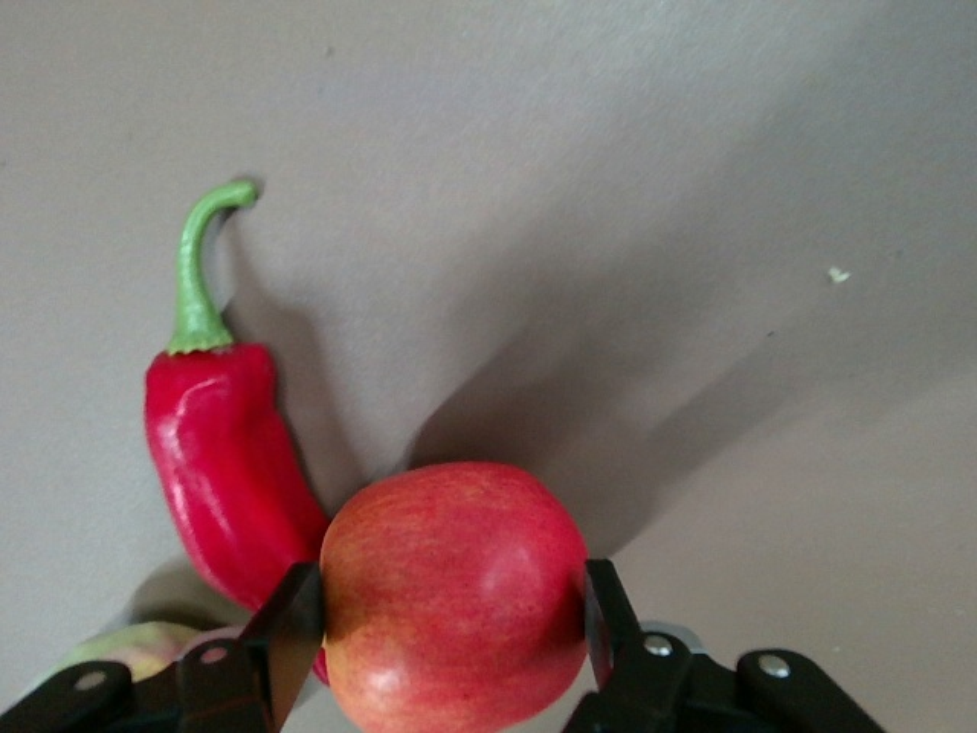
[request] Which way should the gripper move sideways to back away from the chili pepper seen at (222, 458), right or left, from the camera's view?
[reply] right
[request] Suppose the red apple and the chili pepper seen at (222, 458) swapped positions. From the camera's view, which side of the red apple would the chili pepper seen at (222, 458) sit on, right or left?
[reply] right
